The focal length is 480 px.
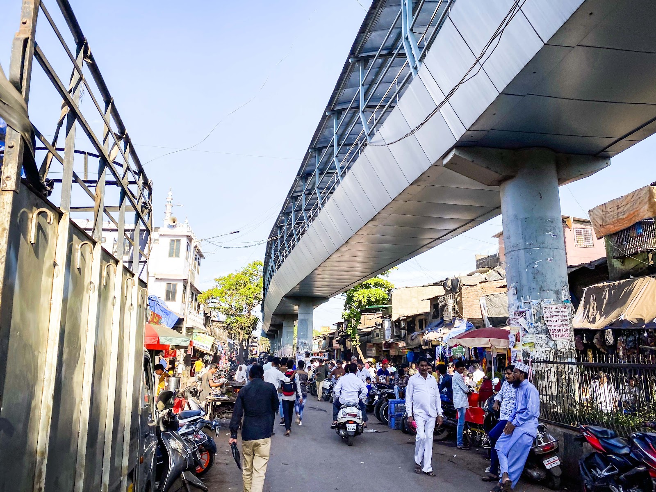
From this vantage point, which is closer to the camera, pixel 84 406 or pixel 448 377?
pixel 84 406

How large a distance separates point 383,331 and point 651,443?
109ft

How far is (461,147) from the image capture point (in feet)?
27.7

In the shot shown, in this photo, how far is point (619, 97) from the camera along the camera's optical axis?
6.82 metres

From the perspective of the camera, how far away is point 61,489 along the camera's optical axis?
2402 millimetres

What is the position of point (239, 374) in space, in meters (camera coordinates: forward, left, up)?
(15.11, 2.75, -4.02)

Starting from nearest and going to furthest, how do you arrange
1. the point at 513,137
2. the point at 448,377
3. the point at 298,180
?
the point at 513,137, the point at 448,377, the point at 298,180

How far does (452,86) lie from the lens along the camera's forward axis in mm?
7730

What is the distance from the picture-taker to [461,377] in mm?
9500

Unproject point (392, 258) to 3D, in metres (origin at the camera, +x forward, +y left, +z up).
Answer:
(18.70, -2.48, -0.47)

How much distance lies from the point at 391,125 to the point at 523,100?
3.65m

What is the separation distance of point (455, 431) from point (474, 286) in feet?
47.4

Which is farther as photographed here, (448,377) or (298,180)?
(298,180)

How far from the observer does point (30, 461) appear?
204cm

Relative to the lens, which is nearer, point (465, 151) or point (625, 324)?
point (465, 151)

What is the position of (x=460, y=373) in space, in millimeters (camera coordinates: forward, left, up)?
(9875, -2702, -2601)

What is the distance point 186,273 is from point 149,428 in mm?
32350

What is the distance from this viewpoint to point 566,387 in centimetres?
733

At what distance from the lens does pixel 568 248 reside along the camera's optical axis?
2778 cm

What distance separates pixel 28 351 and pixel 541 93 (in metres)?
6.76

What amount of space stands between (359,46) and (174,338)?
845 cm

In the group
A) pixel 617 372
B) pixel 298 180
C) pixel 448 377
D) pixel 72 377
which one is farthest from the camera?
pixel 298 180

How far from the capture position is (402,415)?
11.7m
